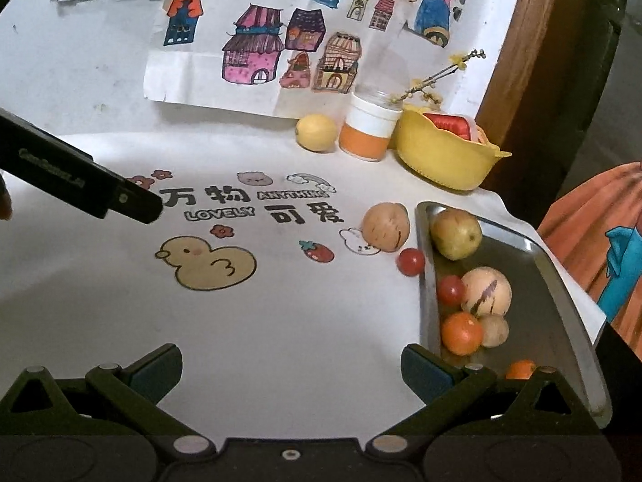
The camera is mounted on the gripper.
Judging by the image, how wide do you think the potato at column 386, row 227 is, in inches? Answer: 1.8 in
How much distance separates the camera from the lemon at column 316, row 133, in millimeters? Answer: 442 mm
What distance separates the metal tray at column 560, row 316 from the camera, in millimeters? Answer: 280 mm
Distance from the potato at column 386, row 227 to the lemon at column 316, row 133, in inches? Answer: 8.6 in
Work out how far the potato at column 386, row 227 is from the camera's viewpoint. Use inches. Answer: 11.3 in
